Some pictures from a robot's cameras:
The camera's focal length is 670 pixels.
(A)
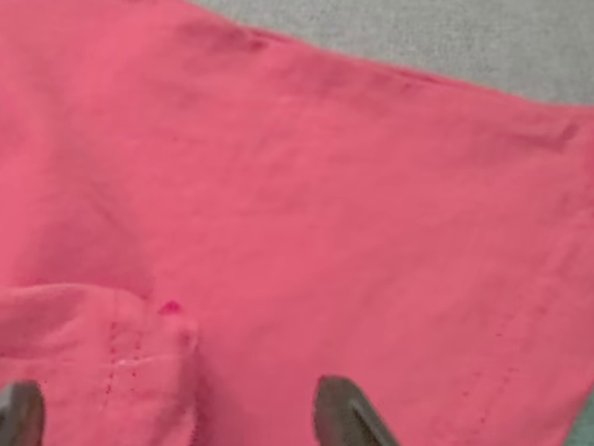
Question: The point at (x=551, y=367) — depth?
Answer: 0.121 m

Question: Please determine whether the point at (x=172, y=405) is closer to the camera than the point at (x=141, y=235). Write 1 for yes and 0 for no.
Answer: 1

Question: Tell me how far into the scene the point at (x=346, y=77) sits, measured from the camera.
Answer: 0.176 m

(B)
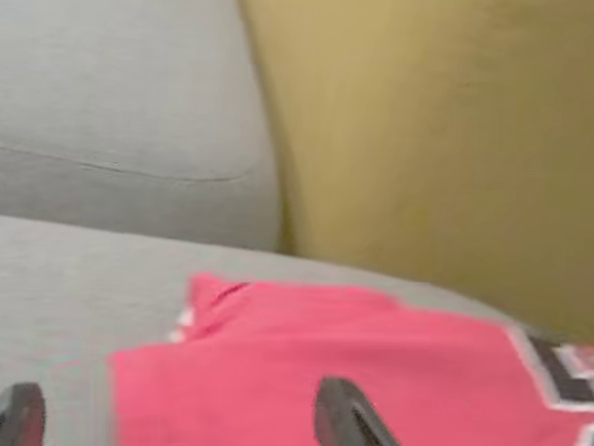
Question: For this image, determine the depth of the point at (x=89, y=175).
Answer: 0.440 m

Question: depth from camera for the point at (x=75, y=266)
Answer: 0.275 m

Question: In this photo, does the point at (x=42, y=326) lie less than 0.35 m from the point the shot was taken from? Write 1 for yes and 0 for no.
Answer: 1

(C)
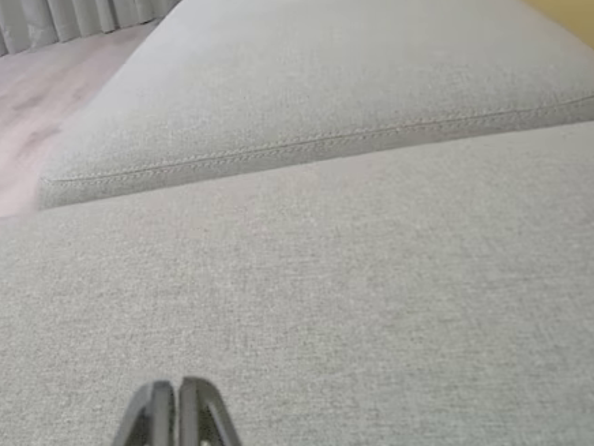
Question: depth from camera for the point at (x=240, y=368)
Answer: 0.234 m

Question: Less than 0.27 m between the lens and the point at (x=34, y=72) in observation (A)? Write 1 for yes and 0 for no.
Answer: 1

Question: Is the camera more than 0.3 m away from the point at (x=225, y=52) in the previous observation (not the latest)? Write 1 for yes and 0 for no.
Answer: 1

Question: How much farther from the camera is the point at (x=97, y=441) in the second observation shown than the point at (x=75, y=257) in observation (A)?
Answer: 0.062 m

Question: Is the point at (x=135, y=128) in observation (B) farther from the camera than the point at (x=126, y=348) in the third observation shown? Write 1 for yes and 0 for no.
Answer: 1

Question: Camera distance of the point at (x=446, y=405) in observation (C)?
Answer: 0.210 m

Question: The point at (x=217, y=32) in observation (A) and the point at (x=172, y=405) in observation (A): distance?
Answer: 0.112 m

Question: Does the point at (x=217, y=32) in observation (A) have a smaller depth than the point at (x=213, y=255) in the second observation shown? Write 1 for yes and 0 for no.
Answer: 1

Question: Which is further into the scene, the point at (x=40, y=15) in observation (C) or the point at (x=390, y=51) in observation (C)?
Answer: the point at (x=40, y=15) in observation (C)

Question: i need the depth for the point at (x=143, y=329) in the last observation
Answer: 0.262 m

